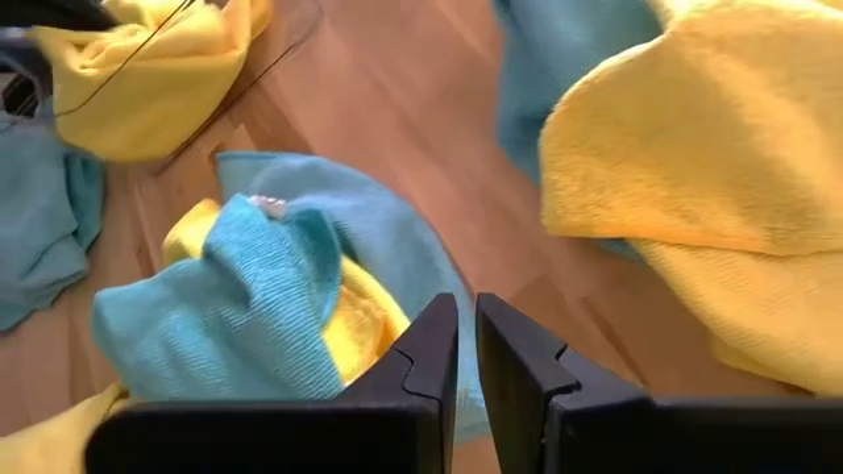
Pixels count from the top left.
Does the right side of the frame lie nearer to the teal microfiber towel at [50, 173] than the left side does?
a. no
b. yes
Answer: a
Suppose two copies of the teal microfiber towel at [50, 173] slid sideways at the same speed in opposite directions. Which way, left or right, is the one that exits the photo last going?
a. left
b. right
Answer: b
